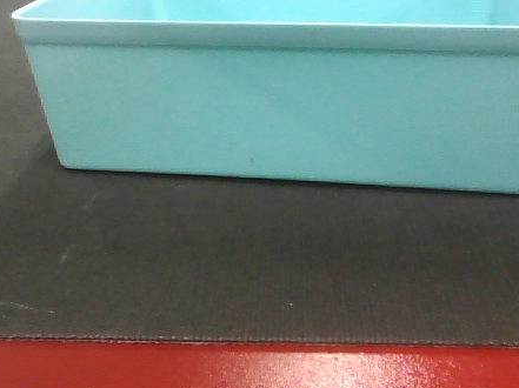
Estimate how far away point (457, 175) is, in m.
0.33
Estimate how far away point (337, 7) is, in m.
0.52
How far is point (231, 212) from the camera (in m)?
0.33
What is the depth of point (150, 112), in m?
0.34
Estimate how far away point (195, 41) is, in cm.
31.0
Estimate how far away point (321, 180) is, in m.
0.34
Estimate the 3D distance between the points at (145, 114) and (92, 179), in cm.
5.8
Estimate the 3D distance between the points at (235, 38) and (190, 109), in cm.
5.4
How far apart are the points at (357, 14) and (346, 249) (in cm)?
28.2
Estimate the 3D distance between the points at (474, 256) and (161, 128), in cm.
18.3
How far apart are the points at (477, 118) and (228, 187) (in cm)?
14.7
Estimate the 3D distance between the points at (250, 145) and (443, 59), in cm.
11.8
